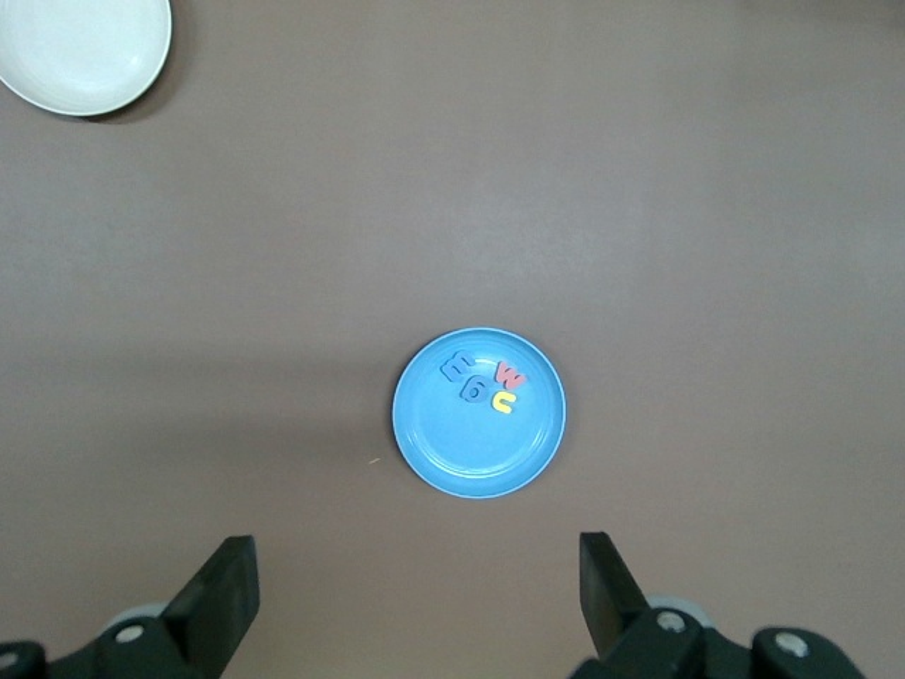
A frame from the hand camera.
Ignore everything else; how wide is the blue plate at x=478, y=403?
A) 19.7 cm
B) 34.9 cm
A

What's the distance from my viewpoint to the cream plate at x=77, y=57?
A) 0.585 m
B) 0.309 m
A

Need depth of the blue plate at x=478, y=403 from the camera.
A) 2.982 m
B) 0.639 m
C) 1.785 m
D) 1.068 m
B

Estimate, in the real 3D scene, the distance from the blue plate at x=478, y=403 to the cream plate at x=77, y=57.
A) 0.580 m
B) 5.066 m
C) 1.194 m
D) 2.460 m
A

